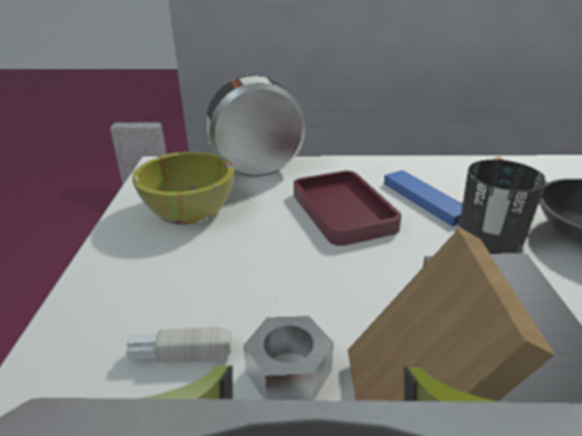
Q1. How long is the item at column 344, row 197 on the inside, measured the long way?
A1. 8.4 centimeters

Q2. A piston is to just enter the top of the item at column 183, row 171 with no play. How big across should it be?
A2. 6.8 centimeters

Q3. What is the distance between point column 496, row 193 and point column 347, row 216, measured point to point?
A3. 11.1 centimeters

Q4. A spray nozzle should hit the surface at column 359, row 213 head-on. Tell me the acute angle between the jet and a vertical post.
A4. 0 deg

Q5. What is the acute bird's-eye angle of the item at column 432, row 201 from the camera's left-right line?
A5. 61 deg

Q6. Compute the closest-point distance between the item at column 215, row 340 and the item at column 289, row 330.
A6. 1.2 centimeters

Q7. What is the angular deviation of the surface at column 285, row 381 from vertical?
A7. 1 deg

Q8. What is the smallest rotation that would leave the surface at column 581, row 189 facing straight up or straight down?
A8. 60 deg

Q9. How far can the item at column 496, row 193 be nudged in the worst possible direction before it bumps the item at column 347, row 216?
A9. 4.2 centimeters

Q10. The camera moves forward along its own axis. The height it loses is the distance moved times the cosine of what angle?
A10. 59 deg

